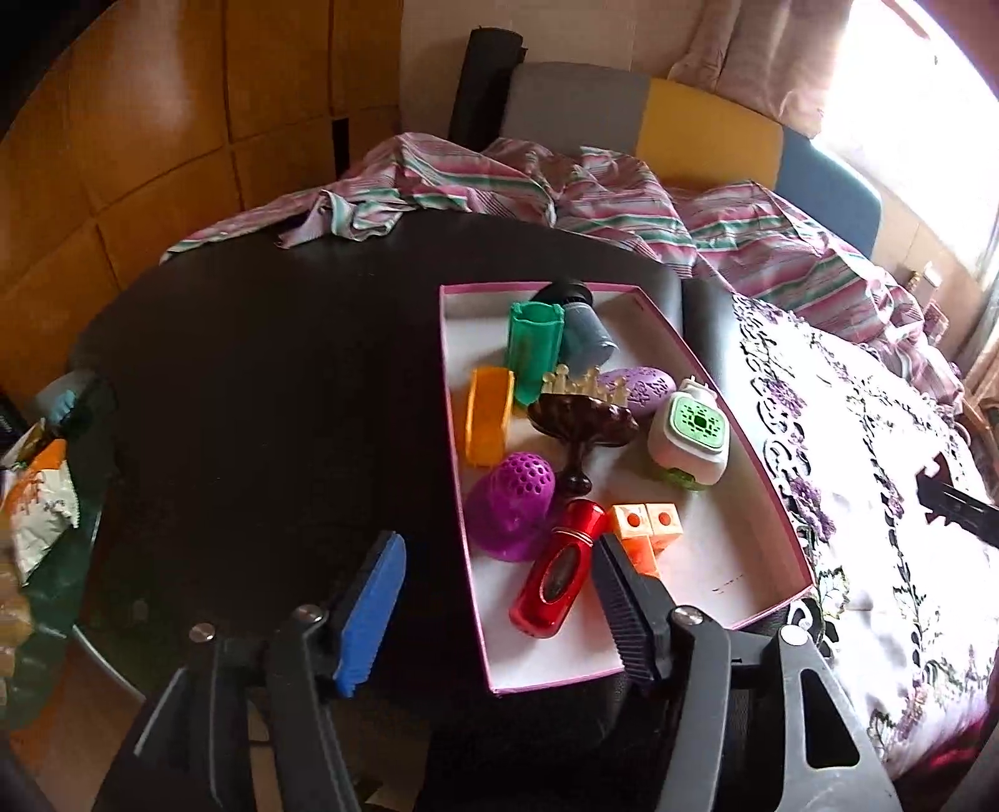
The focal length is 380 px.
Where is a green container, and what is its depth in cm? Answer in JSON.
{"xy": [532, 333], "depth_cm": 23.9}
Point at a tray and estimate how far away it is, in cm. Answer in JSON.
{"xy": [737, 562], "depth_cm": 19.2}
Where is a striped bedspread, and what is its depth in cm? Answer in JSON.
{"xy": [740, 235], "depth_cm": 57.9}
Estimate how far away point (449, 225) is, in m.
0.488
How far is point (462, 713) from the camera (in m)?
0.147
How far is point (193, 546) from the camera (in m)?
0.182
